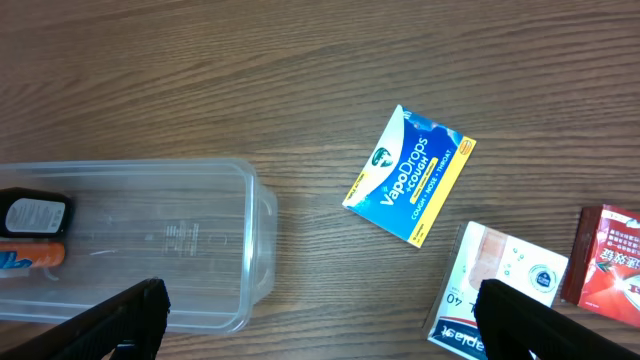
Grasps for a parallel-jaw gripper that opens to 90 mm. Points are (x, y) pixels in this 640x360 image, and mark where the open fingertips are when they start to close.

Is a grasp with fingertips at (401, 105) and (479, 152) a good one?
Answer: No

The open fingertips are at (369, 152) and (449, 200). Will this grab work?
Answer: Yes

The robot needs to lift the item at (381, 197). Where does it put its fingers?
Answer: [[366, 157], [449, 200]]

